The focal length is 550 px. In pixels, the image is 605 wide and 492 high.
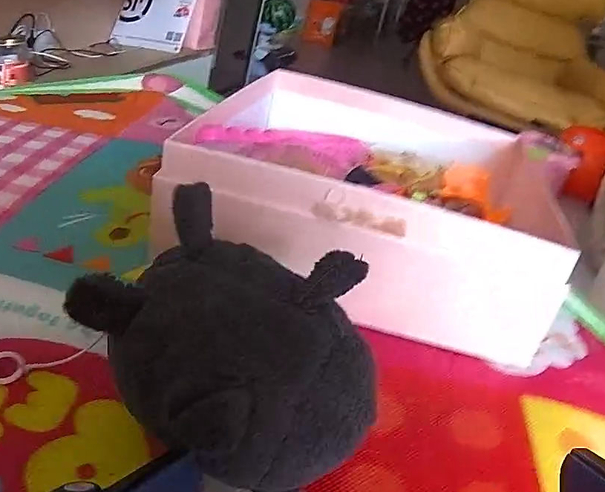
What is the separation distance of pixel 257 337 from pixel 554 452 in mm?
153

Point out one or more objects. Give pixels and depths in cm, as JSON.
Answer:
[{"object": "black plush toy", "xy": [245, 370], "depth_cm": 13.2}]

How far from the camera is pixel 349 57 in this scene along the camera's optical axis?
363.4 centimetres

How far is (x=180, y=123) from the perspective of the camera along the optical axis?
46.8 cm

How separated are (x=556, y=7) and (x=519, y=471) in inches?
91.76

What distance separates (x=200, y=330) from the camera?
13.9 centimetres

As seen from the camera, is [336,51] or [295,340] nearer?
[295,340]

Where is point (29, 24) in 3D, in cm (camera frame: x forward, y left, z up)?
(147.3, 85.1, 69.6)

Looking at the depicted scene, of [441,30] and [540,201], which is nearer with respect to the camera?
[540,201]

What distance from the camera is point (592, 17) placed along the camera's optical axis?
201.5 cm

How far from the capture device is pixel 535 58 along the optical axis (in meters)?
2.010

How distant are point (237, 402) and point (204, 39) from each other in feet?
6.883

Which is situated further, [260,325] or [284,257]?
[284,257]

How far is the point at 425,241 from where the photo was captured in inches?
9.41

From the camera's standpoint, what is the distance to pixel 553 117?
162.9cm

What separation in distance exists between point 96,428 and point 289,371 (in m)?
0.095

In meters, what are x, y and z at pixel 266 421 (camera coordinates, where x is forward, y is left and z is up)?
(0.123, 0.009, -0.040)

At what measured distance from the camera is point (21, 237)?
280 millimetres
